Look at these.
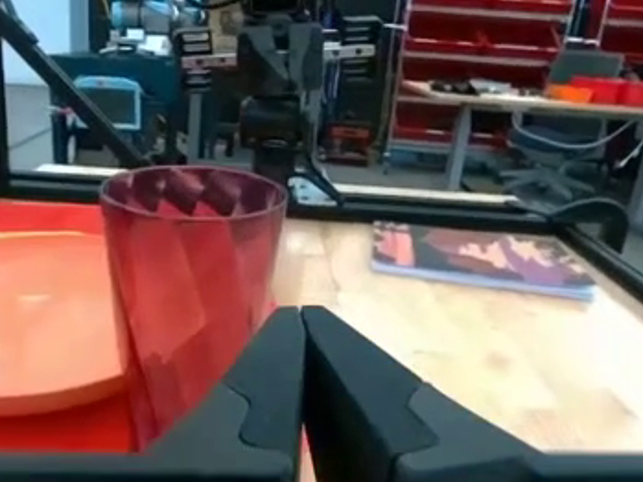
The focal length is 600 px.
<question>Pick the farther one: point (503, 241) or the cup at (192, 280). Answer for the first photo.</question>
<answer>That would be point (503, 241).</answer>
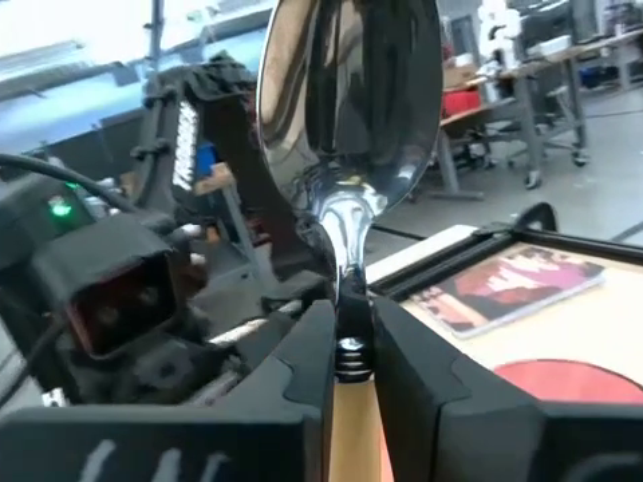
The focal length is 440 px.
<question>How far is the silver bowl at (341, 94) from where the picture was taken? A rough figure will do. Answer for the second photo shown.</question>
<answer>It's 0.12 m away.</answer>
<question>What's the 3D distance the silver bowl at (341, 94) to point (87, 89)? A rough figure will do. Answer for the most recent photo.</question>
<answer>Roughly 4.60 m.</answer>
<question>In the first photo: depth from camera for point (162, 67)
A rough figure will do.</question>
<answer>Roughly 2.44 m from the viewpoint.</answer>
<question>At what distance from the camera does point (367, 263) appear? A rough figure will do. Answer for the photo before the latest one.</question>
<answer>Maybe 0.62 m.</answer>
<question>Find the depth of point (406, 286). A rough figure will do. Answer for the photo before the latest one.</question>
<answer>I'd estimate 0.58 m.</answer>
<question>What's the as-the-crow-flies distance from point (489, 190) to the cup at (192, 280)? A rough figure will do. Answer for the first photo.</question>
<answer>3.69 m or so.</answer>
